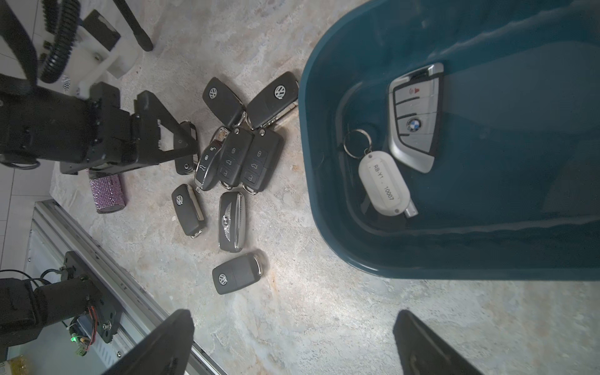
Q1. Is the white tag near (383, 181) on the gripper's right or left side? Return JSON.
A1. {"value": "right"}

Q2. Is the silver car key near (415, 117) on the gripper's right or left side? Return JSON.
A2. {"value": "right"}

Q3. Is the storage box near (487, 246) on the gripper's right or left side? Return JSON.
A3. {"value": "right"}

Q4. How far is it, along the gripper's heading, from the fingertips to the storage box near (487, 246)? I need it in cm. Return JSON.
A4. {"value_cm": 5.5}

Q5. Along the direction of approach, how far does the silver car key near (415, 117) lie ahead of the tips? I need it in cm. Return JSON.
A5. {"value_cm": 11.7}

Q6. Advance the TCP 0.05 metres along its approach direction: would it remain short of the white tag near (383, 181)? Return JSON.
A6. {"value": true}

